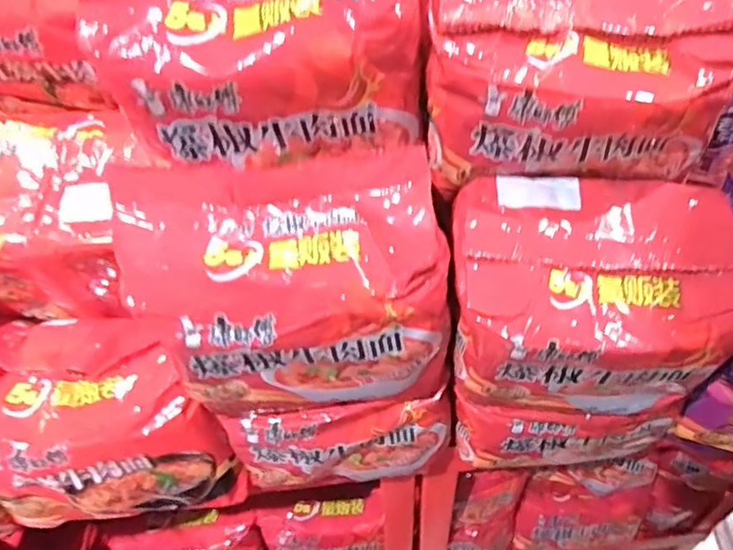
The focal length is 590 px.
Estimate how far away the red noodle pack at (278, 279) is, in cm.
41.6
